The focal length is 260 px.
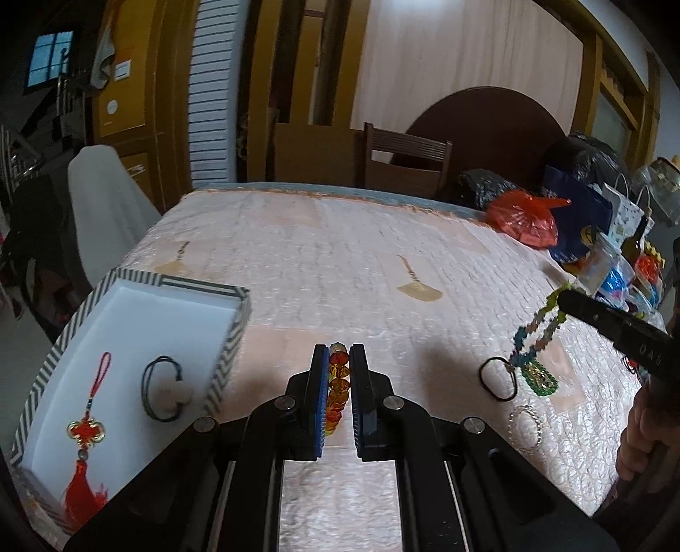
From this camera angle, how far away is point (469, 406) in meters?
0.239

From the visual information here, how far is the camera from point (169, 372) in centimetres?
21.7

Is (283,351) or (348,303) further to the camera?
(348,303)

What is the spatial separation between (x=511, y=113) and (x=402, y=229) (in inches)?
45.31

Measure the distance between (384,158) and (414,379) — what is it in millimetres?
1123

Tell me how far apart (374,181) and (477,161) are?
602 millimetres

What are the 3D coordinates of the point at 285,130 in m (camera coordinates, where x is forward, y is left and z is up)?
(0.912, 0.221, 0.627)

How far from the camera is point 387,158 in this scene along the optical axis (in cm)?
114.8

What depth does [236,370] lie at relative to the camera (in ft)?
0.787

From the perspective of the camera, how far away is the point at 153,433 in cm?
16.4

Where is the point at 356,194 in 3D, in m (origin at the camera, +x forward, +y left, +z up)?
(0.655, -0.044, 0.238)

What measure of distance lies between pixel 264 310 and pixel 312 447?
258 millimetres

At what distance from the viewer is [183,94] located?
0.716 metres

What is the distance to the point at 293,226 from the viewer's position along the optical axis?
0.473 m

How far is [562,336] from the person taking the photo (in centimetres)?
33.7

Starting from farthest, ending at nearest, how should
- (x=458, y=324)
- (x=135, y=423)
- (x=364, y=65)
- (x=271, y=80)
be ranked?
1. (x=364, y=65)
2. (x=271, y=80)
3. (x=458, y=324)
4. (x=135, y=423)

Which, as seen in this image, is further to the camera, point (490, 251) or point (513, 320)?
point (490, 251)
